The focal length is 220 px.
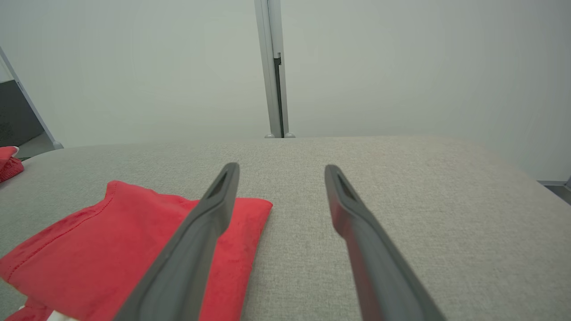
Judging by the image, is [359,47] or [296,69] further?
[296,69]

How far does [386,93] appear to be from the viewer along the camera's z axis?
64.5cm

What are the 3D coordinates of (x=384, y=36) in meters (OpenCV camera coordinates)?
(0.268, -0.324, 0.570)

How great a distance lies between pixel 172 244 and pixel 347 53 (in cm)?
66.3

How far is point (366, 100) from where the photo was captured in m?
0.66

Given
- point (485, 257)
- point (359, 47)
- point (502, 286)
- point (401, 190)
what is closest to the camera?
point (502, 286)

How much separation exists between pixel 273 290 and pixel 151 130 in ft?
2.76

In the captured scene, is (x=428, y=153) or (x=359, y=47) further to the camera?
(x=359, y=47)

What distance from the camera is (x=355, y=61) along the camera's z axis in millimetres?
613

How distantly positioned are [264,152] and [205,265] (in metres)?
0.34

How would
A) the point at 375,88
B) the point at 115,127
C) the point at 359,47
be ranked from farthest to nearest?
the point at 115,127
the point at 375,88
the point at 359,47

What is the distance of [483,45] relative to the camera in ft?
1.78

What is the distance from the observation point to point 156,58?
0.68 metres

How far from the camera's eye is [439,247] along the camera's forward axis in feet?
0.68

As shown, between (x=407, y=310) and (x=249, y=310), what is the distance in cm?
16.1

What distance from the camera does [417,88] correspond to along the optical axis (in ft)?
2.04

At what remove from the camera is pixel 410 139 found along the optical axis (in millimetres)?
416

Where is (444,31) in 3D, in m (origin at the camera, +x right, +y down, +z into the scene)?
(0.414, -0.326, 0.542)

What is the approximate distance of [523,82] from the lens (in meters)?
0.56

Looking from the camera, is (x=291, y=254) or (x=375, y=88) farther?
(x=375, y=88)

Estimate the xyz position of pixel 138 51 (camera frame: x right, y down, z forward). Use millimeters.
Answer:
(-463, -341, 679)

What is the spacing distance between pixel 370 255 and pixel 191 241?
55mm

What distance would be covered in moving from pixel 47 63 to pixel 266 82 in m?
0.81
